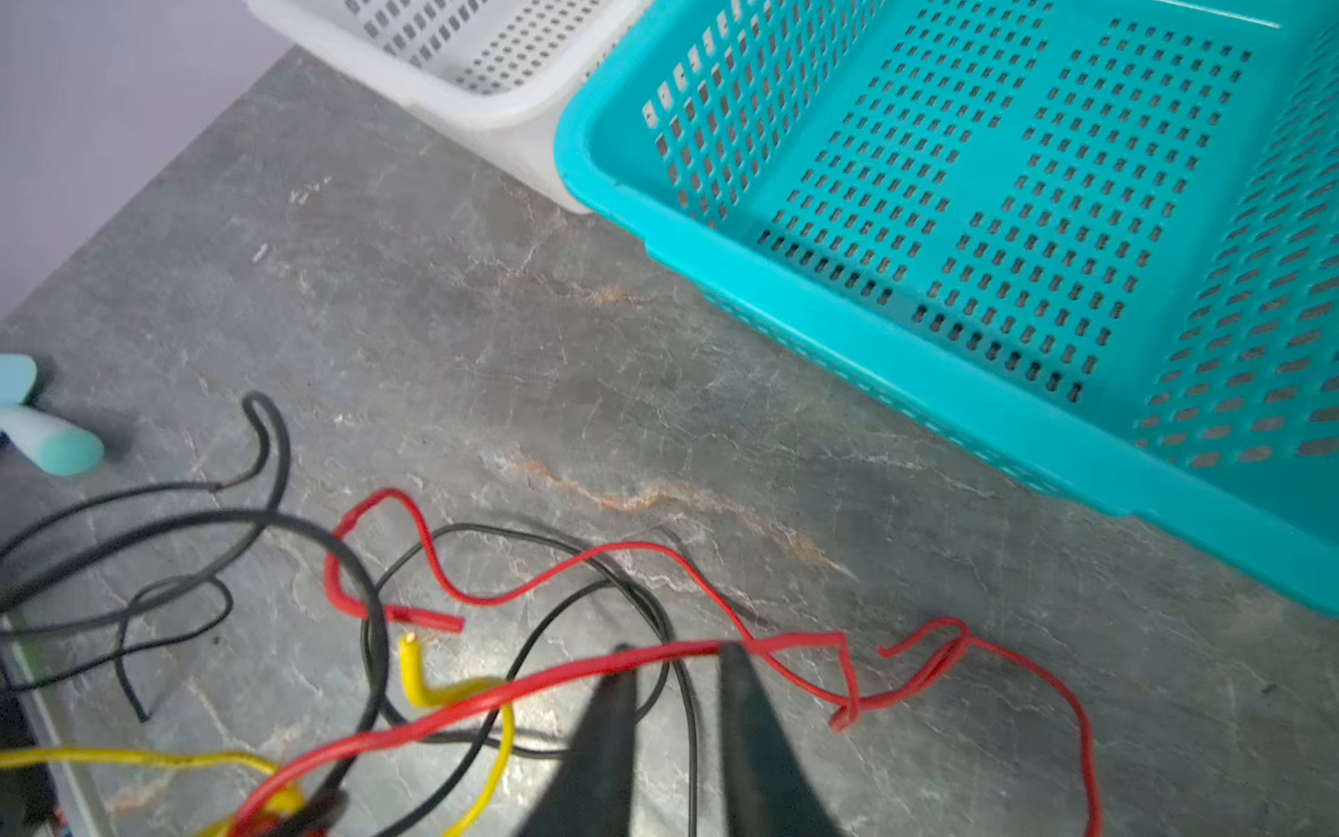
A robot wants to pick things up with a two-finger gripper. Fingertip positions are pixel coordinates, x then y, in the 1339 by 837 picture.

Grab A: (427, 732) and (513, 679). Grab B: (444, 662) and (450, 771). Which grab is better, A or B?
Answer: B

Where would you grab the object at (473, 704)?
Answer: [[464, 653], [476, 763]]

